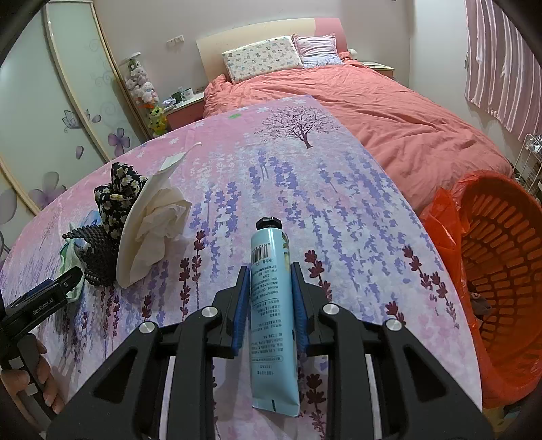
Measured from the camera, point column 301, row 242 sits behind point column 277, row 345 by 63 mm.
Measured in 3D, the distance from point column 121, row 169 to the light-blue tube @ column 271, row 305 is 159 mm.
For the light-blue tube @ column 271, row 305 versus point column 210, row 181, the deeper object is point column 210, row 181.
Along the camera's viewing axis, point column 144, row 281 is 146 mm out.
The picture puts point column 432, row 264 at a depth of 110 mm.
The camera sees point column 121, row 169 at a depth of 140 mm.
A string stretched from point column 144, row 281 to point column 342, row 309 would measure 153 mm.
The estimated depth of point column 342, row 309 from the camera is 73 mm.
